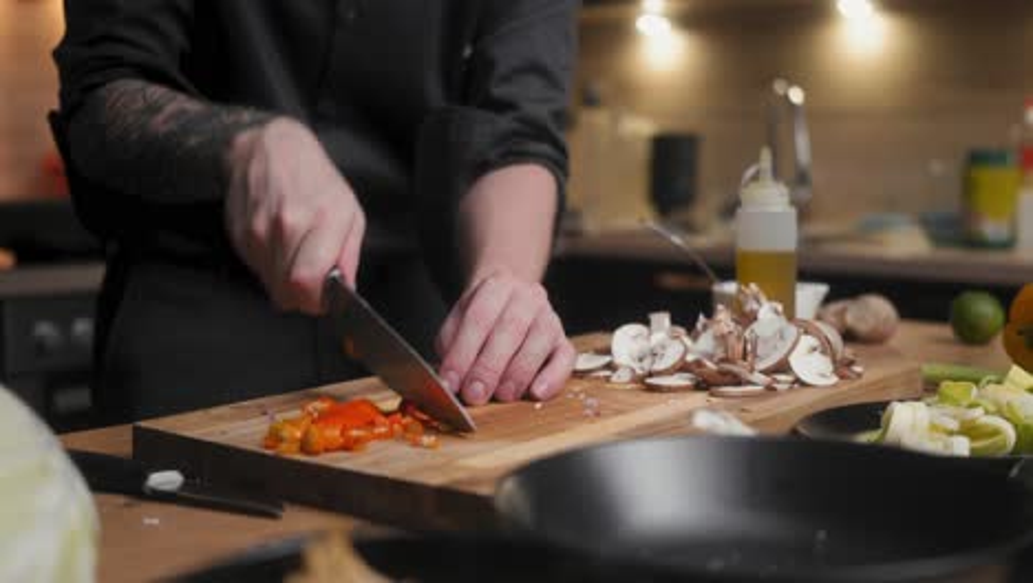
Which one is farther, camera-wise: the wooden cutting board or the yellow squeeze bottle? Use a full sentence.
Seen from the camera, of the wooden cutting board and the yellow squeeze bottle the further one is the yellow squeeze bottle.

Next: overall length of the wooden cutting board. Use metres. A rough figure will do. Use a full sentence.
At full length, the wooden cutting board measures close to 0.6 m.

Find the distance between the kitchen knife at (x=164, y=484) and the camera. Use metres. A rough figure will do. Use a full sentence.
The distance between the lens and the kitchen knife at (x=164, y=484) is 1.5 m.

